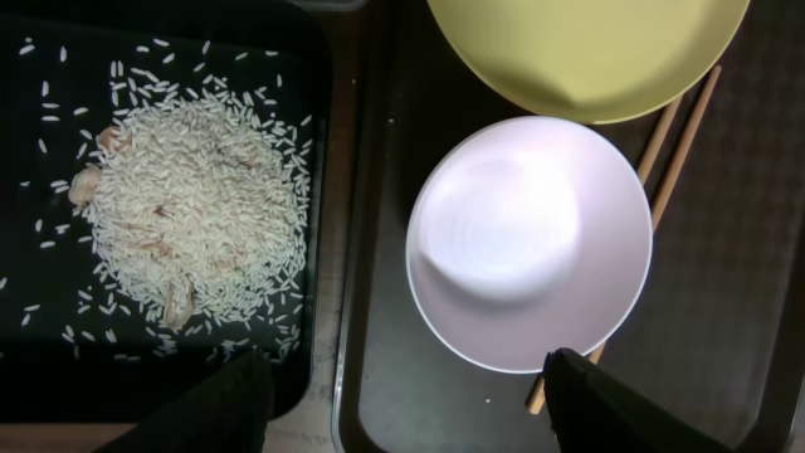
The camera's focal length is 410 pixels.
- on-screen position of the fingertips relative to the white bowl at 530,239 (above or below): below
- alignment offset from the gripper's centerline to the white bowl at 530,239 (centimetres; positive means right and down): +7.2, +3.7
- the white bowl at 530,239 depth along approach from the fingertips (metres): 0.137
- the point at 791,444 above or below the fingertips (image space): below
